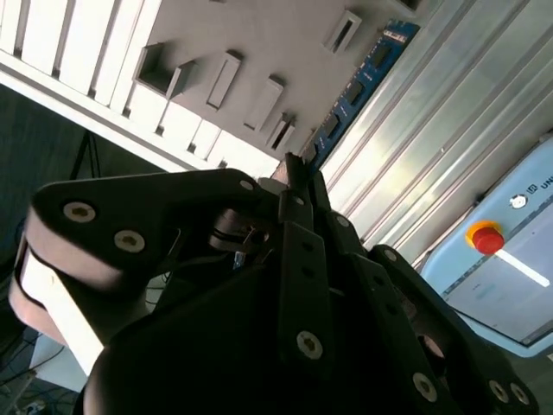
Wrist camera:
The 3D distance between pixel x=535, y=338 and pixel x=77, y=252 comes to 581 mm.
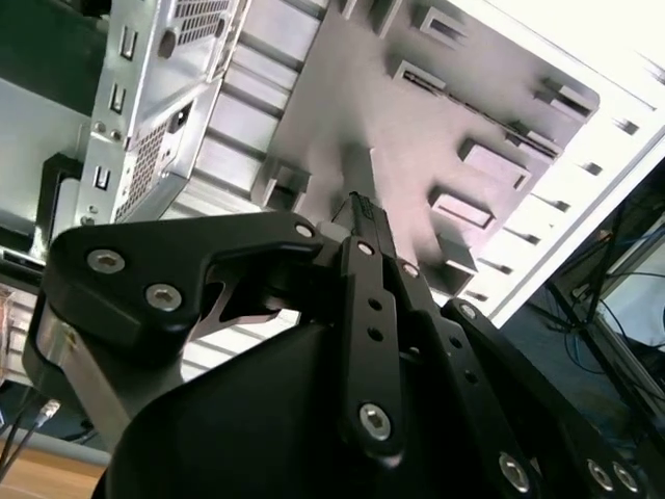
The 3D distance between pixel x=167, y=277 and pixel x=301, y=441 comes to 40 mm.
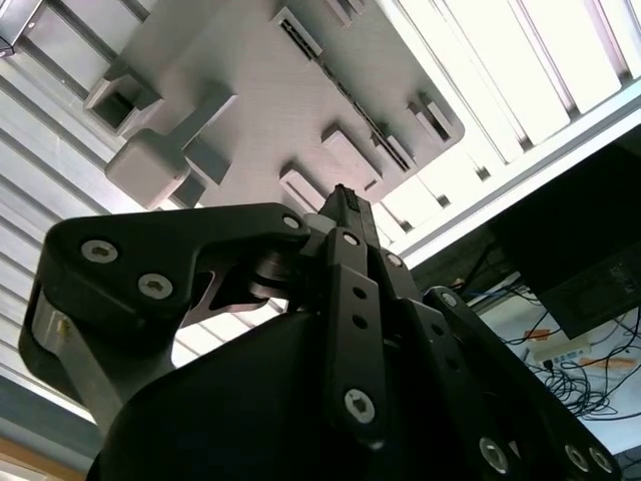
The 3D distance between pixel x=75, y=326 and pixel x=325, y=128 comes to 261 mm.
